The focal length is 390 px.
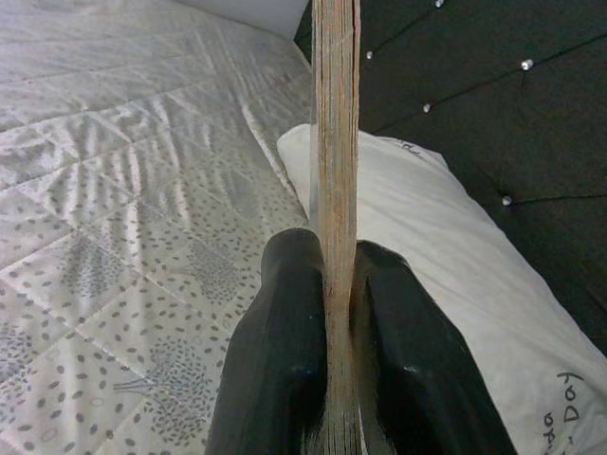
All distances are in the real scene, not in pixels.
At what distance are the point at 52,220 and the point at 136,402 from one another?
23.9 cm

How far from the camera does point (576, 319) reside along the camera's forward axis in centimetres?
59.5

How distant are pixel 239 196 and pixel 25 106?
33.0cm

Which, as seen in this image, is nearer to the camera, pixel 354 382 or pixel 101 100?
pixel 354 382

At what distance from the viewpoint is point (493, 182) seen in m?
0.710

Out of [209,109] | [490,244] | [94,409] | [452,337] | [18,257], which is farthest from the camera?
[209,109]

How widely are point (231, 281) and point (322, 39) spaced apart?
17.55 inches

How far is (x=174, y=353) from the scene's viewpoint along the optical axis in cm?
40.7

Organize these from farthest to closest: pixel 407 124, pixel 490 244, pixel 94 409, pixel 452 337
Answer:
pixel 407 124
pixel 490 244
pixel 94 409
pixel 452 337

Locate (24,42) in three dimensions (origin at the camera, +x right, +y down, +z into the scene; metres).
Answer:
(-0.484, -0.316, 0.660)

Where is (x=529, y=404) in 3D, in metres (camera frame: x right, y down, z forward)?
(0.236, 0.188, 0.410)

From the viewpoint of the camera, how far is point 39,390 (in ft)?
1.095

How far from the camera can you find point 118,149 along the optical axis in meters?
0.583

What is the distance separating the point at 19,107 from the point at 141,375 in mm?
439

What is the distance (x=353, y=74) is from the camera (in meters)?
0.092

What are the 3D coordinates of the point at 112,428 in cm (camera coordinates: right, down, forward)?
(-17.1, 17.7, 33.7)

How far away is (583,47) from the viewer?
0.598 m

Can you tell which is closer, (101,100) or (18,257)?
(18,257)

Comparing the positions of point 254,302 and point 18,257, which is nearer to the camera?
point 254,302

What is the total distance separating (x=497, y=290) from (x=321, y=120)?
0.465 m

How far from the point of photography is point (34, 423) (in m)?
0.318

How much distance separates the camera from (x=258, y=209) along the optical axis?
63.8 centimetres

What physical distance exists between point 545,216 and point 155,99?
28.16 inches
